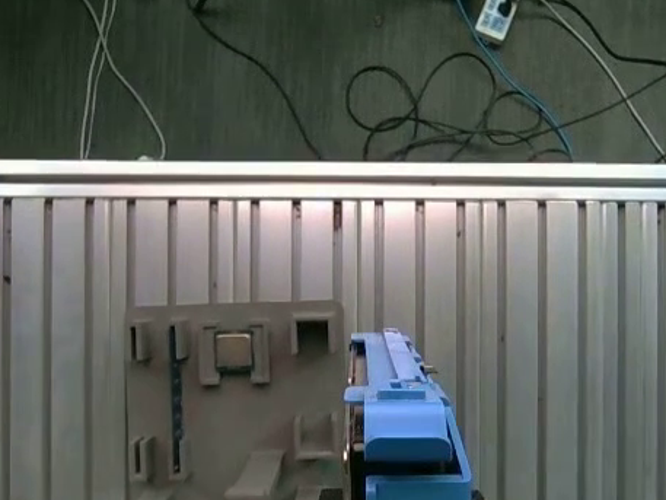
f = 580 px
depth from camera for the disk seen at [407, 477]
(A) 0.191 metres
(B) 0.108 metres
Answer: B
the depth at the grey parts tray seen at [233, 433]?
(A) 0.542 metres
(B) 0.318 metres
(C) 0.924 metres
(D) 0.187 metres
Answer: A
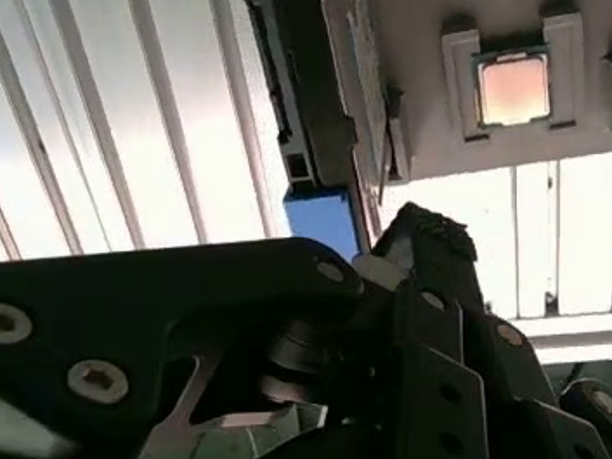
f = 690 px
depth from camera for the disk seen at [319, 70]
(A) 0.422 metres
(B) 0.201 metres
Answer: B
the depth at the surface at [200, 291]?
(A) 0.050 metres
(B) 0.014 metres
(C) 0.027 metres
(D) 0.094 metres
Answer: D
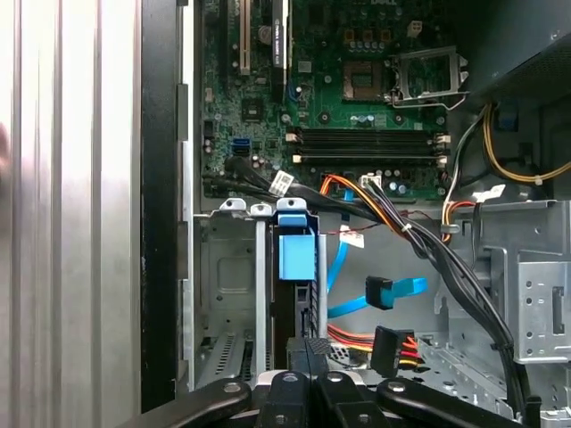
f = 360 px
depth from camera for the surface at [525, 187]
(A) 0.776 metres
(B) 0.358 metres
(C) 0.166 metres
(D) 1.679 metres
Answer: B
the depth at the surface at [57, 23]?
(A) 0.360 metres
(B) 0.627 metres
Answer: A
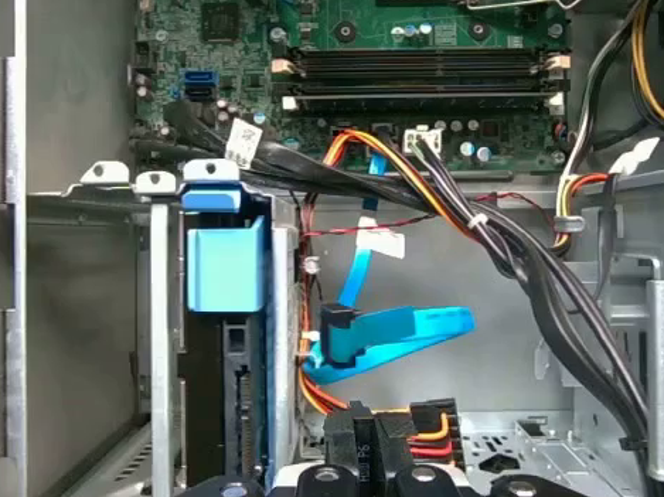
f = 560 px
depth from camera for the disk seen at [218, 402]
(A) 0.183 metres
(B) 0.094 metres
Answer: A
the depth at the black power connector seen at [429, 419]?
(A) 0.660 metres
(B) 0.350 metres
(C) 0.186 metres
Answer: C
